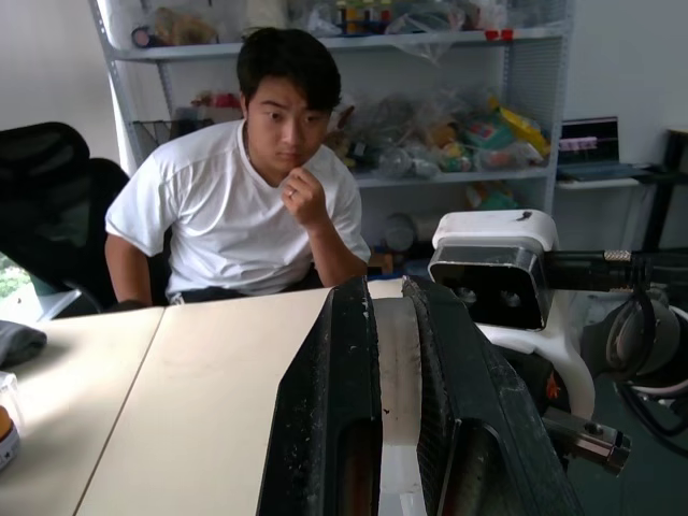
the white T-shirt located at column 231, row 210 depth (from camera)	90.3 centimetres.
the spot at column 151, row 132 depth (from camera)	151.8 centimetres.
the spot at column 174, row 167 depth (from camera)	85.2 centimetres.
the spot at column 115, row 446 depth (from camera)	38.8 centimetres.
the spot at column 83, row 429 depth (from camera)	40.7 centimetres.
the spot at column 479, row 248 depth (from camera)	15.9 centimetres.
